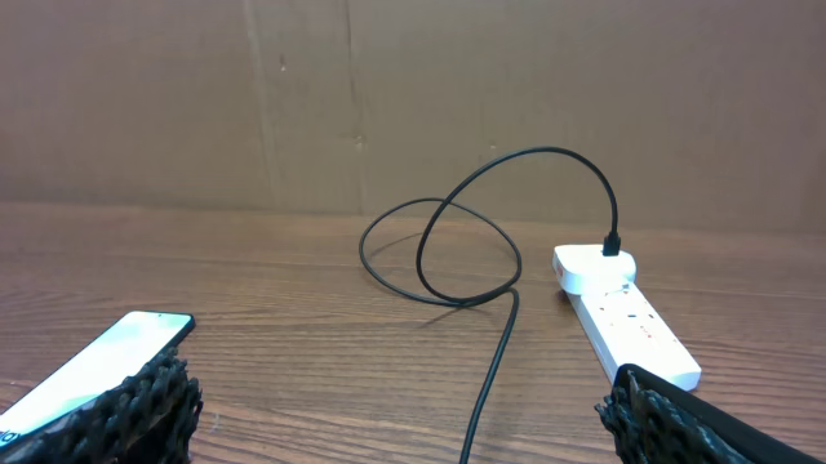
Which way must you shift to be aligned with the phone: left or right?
left
